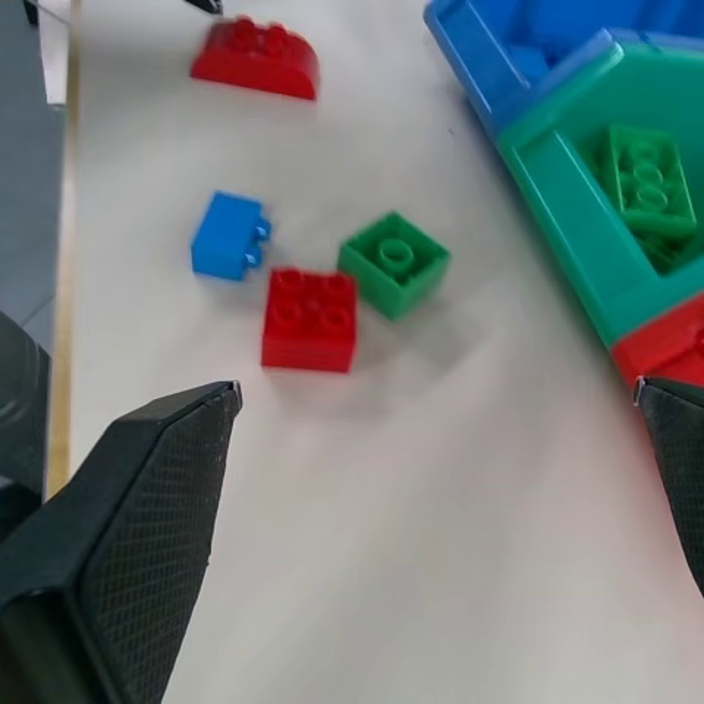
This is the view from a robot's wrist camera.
The width across the tiny blue block at (235, 231) works out to 2.3 cm.
Measured across, the red studded block at (310, 329) comes to 3.0 cm.
From the lens, the red studded block at (310, 329) is about 19.4 cm away.
